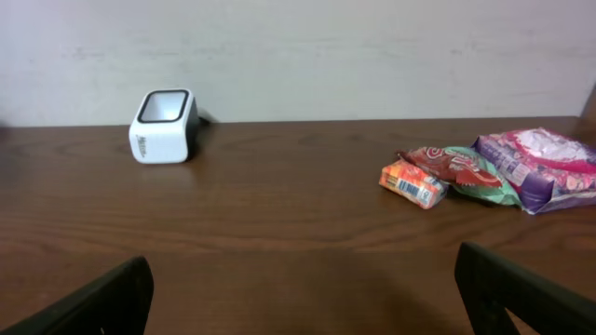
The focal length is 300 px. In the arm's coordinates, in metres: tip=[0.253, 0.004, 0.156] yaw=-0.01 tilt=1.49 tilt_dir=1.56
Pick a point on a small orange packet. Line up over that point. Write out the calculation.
Small orange packet: pixel (413, 182)
Spot straight below the gripper: below the picture
Gap right in the picture ≈ 0.142 m
Gap up in the picture ≈ 0.253 m
Picture right, in the arm's axes = (cos(yaw), sin(yaw)) = (cos(-0.01), sin(-0.01)) = (1.000, -0.010)
Picture up, in the arm's axes = (-sin(yaw), cos(yaw)) = (0.010, 1.000)
Move = gap right * picture right + gap up * picture up = 0.142 * (1.000, -0.010) + 0.253 * (0.010, 1.000) = (0.145, 0.252) m
Target = tip + move = (0.253, 0.004) + (0.145, 0.252) = (0.398, 0.256) m
Length of the move = sqrt(0.145^2 + 0.252^2) = 0.291 m
Lined up already (within 0.02 m)? 0.291 >= 0.02, so no
